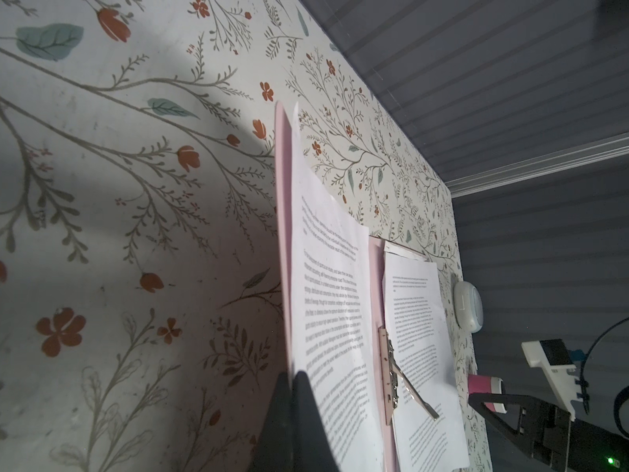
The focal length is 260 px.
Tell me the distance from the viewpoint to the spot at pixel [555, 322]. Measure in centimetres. I'd say 68.7 cm.
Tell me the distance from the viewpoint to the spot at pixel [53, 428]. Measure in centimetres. I'd say 9.5 cm.
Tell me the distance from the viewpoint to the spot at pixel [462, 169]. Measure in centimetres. I'd say 78.8 cm.
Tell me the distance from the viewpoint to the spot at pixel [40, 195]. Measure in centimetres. I'd say 10.2 cm.
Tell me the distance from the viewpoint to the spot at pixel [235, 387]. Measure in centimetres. I'd say 16.1 cm.
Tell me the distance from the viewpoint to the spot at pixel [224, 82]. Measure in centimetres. I'd say 19.5 cm.
